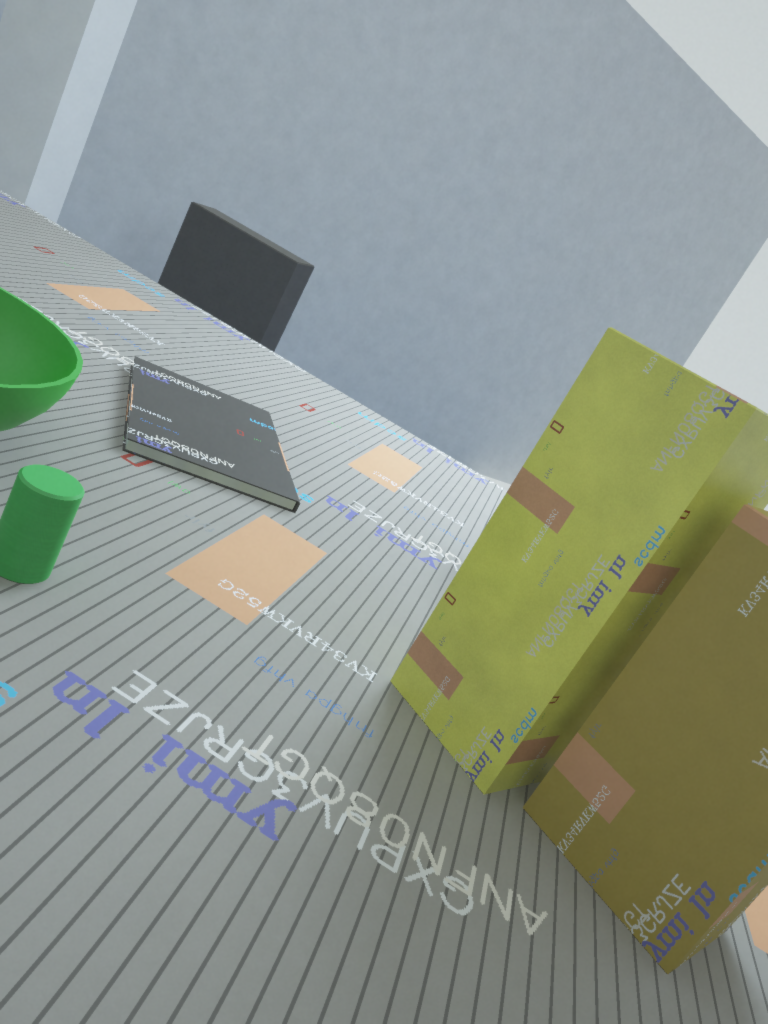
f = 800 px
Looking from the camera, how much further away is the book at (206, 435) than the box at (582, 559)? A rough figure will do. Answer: 22cm
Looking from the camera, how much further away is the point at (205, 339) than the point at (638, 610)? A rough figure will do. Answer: 50cm
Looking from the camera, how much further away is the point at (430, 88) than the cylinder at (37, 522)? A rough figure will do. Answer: 334cm
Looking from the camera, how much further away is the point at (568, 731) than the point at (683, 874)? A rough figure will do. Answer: 6cm
